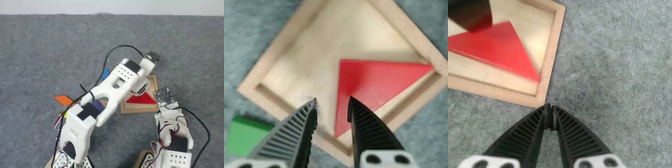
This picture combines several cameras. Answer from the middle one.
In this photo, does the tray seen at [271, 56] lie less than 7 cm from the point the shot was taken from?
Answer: nope
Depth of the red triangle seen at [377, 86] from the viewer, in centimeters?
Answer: approx. 14.3 cm
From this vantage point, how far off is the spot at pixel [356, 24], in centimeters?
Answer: approx. 13.3 cm
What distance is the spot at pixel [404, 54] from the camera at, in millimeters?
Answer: approx. 141 mm
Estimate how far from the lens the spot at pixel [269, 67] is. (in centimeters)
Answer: approx. 13.8 cm
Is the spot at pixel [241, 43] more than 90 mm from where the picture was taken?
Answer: yep
